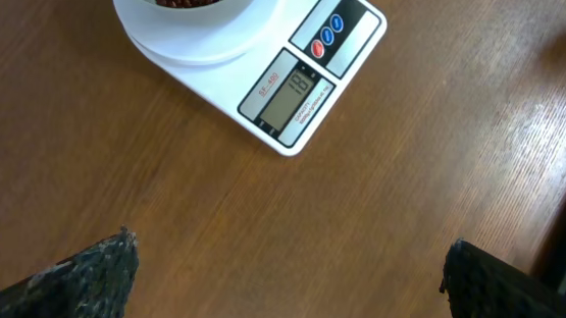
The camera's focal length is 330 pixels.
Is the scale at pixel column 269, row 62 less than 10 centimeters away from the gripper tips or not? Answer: No.
